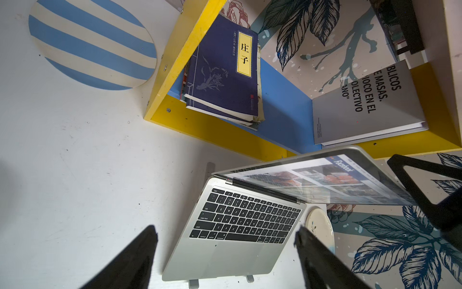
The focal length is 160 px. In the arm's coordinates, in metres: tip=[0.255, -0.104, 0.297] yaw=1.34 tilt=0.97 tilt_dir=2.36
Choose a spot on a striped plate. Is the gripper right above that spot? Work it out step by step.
Striped plate: pixel (89, 36)
Going straight down, the gripper lands at: (138, 208)
Offset right in the image ≈ -0.135 m
Offset up in the image ≈ 0.306 m
Image right, in the arm's axes = (cos(yaw), sin(yaw)) = (cos(1.34), sin(1.34)) = (0.229, 0.973)
Image up, in the arm's axes = (-sin(yaw), cos(yaw)) = (-0.973, 0.229)
Move = offset right * image right + offset up * image up = -0.135 * (0.229, 0.973) + 0.306 * (-0.973, 0.229) = (-0.329, -0.061) m
New position = tip + move = (0.255, -0.104) + (-0.329, -0.061) = (-0.074, -0.165) m
Distance to move = sqrt((-0.329)^2 + (-0.061)^2) = 0.335 m
Lined up (within 0.02 m)? 0.335 >= 0.02, so no
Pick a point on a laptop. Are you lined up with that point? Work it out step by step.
Laptop: pixel (247, 212)
Going straight down, the gripper lands at: (138, 208)
Offset right in the image ≈ 0.191 m
Offset up in the image ≈ -0.011 m
Image right, in the arm's axes = (cos(yaw), sin(yaw)) = (cos(1.34), sin(1.34)) = (0.229, 0.973)
Image up, in the arm's axes = (-sin(yaw), cos(yaw)) = (-0.973, 0.229)
Move = offset right * image right + offset up * image up = 0.191 * (0.229, 0.973) + (-0.011) * (-0.973, 0.229) = (0.054, 0.183) m
New position = tip + move = (0.255, -0.104) + (0.054, 0.183) = (0.309, 0.079) m
Distance to move = sqrt(0.054^2 + 0.183^2) = 0.191 m
Lined up (within 0.02 m)? 0.191 >= 0.02, so no
